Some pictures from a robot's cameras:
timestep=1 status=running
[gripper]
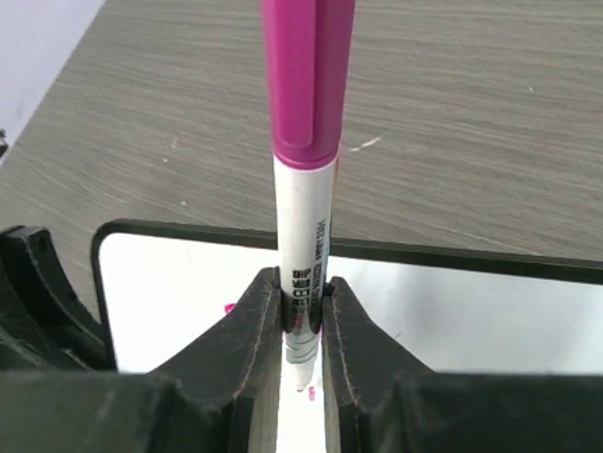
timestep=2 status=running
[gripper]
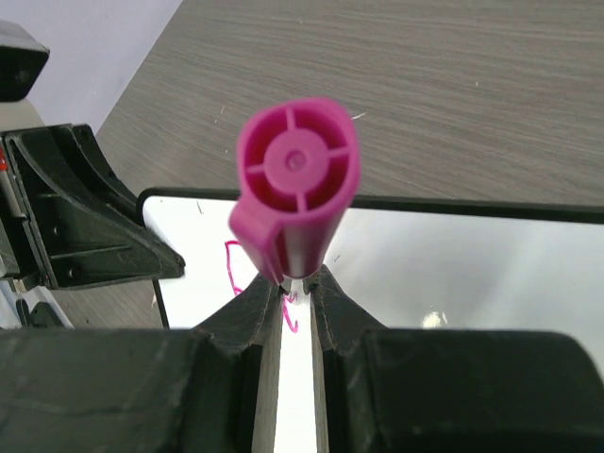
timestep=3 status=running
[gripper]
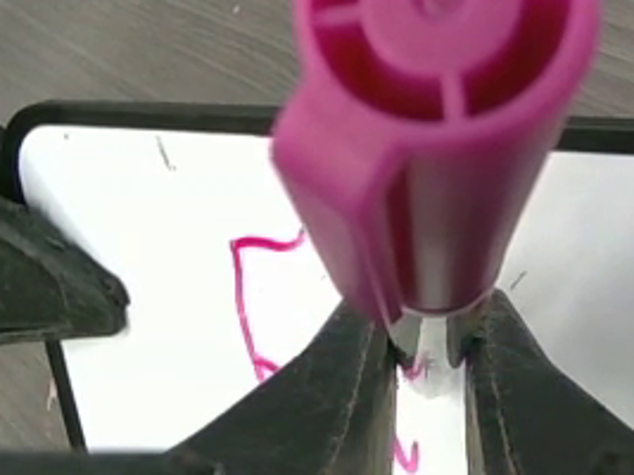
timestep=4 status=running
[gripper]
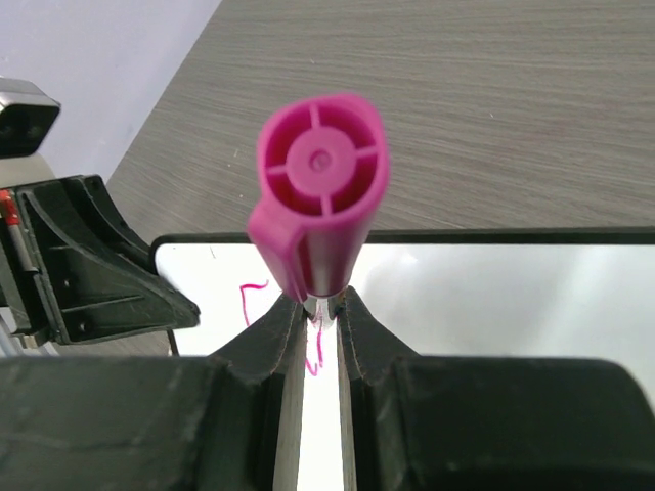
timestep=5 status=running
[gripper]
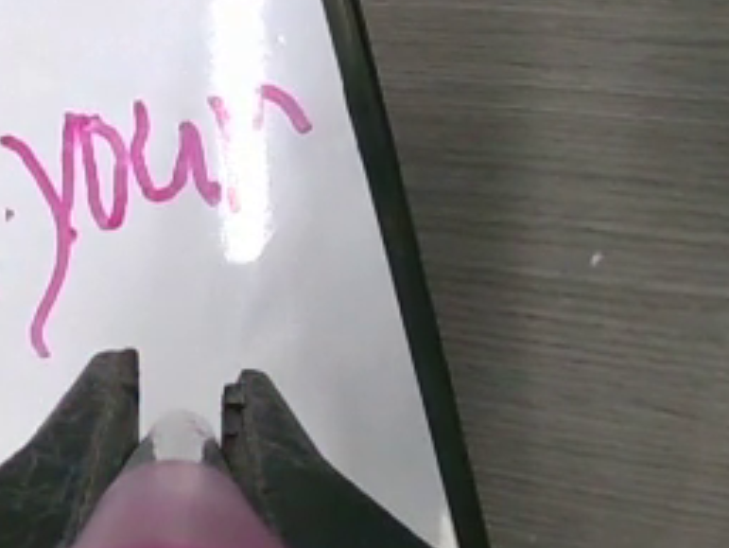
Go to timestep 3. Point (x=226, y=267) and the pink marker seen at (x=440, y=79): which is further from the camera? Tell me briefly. It would be point (x=226, y=267).
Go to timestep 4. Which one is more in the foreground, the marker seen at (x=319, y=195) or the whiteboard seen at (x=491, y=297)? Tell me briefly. The marker is the nearer one.
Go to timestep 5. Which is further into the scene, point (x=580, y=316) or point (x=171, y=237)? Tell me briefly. Point (x=580, y=316) is farther.
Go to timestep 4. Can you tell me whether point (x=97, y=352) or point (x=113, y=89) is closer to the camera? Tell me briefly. Going with point (x=97, y=352).
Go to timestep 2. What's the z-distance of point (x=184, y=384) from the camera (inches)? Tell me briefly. It's 1.4 inches away.
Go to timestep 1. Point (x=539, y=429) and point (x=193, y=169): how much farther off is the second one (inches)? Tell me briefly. My estimate is 16.8 inches.
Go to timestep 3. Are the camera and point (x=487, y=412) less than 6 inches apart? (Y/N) Y
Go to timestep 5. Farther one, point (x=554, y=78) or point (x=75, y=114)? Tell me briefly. Point (x=554, y=78) is further.
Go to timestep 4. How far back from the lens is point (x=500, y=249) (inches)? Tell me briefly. The depth is 6.1 inches.
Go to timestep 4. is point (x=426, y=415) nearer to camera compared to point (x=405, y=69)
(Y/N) Y
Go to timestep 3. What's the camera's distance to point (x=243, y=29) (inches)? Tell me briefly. Somewhere near 17.0 inches.
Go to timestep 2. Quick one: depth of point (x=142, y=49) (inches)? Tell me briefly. It's about 25.2 inches away.
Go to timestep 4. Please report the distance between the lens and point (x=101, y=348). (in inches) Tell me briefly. Point (x=101, y=348) sits about 18.9 inches away.
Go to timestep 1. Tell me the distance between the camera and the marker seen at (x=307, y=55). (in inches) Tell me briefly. Around 2.6 inches.
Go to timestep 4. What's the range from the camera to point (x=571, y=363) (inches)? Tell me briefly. It's about 1.4 inches away.
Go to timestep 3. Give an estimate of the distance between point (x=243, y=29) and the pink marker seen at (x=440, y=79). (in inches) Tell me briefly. That's roughly 15.2 inches.
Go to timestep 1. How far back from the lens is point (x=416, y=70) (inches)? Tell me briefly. 15.4 inches.
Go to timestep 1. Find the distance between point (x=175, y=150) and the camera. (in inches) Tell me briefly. The camera is 18.9 inches from point (x=175, y=150).
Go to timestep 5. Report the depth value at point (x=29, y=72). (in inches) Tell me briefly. About 7.8 inches from the camera.
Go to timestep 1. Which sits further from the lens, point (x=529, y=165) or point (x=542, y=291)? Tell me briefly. I think point (x=529, y=165).
